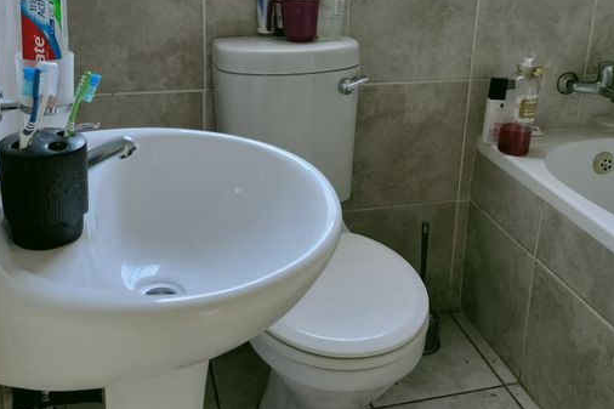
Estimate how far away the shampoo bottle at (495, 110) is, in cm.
198.2
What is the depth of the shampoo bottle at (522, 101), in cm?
194.7
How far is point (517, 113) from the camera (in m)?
1.911
